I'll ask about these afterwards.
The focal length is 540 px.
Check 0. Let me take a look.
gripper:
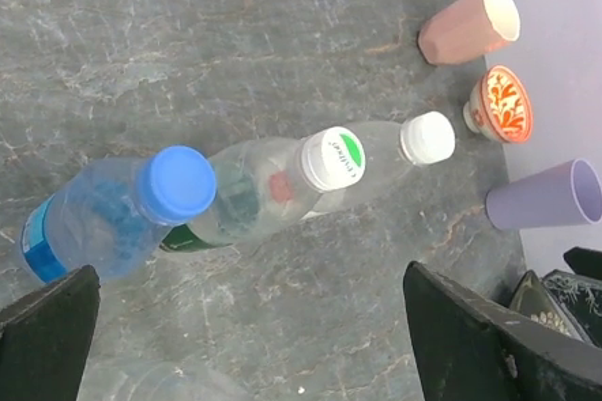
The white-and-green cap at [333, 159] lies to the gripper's right.
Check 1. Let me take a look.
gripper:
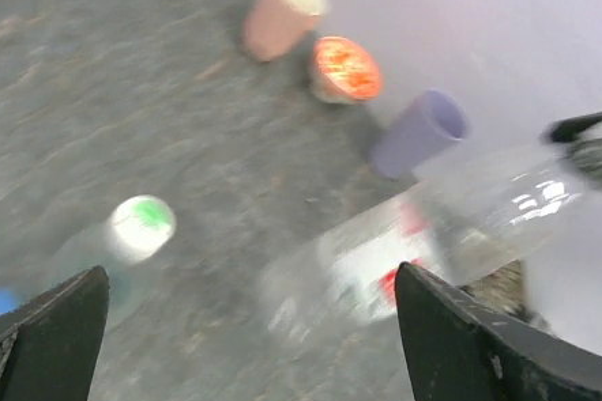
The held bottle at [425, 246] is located 7 in from the end effector's fingertips.
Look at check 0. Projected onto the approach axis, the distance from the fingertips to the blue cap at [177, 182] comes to 3 in.
